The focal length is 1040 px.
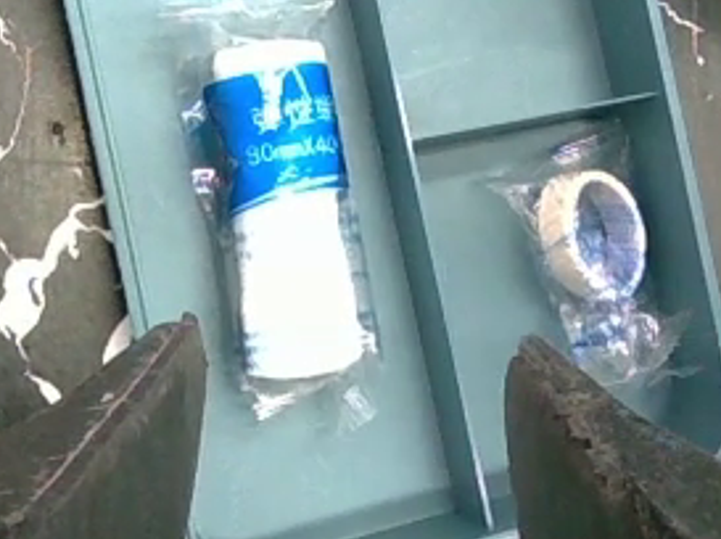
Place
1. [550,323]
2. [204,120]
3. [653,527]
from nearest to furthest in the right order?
[653,527]
[204,120]
[550,323]

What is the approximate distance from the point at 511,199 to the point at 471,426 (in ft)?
0.214

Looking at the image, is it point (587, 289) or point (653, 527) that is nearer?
point (653, 527)

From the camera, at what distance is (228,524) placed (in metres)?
0.277

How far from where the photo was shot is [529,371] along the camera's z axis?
12.9 centimetres

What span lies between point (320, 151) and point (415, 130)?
4.4cm

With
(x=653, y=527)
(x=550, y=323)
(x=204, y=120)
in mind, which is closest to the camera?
(x=653, y=527)

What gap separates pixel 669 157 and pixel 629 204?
1.7cm

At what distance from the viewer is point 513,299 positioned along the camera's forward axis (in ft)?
0.975

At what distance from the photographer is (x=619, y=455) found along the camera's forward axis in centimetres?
9.7

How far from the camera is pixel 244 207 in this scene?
0.256m

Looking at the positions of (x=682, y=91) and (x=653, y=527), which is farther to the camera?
(x=682, y=91)

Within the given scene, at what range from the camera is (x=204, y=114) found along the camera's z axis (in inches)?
10.88

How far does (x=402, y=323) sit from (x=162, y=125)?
0.279 ft

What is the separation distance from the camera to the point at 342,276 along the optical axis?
0.261 m

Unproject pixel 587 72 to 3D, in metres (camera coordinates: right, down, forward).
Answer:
(0.067, -0.058, 0.304)

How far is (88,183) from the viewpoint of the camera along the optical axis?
0.271 m

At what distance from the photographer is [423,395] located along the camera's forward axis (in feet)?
0.954

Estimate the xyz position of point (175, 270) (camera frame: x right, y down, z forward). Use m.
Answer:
(-0.049, 0.000, 0.274)

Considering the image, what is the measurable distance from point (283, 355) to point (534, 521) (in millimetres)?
137

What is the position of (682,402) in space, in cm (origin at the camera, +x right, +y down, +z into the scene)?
(9.2, 3.8, 29.8)

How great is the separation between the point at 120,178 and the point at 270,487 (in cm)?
9.3

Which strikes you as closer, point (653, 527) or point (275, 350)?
point (653, 527)
